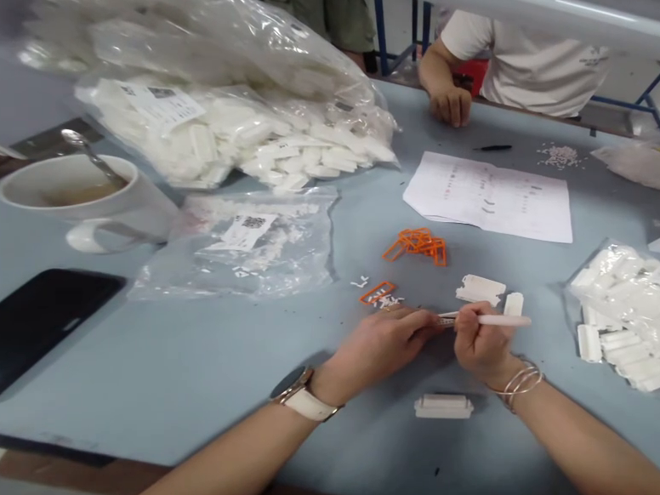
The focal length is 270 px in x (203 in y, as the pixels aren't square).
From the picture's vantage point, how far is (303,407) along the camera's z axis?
24.9 centimetres

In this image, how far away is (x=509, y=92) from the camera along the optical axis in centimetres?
65.8

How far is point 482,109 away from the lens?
0.606 meters

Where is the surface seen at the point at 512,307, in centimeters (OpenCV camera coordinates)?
(21.5, 10.1, 28.2)

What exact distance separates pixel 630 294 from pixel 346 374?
385mm

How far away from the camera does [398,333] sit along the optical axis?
254 millimetres

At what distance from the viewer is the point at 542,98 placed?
23.15 inches

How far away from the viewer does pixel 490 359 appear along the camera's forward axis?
214 millimetres

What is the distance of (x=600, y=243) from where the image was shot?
0.312 m

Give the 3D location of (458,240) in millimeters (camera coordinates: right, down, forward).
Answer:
(182, -17, 381)

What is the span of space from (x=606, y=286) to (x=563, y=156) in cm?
40.9

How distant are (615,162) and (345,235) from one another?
0.596 m

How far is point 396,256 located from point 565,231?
288 mm

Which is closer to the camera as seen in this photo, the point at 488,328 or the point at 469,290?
the point at 488,328

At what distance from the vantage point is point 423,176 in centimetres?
46.2

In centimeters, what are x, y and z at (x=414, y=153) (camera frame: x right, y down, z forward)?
(15.6, -24.7, 53.5)

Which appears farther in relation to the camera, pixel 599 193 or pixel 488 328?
pixel 599 193

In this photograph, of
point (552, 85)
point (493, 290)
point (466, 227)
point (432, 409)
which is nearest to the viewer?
point (432, 409)

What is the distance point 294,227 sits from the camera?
18.07 inches

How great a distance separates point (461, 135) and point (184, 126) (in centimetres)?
45.5

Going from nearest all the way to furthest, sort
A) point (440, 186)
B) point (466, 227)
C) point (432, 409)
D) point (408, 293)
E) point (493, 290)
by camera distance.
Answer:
point (432, 409) → point (493, 290) → point (408, 293) → point (466, 227) → point (440, 186)

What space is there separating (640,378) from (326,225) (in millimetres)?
493
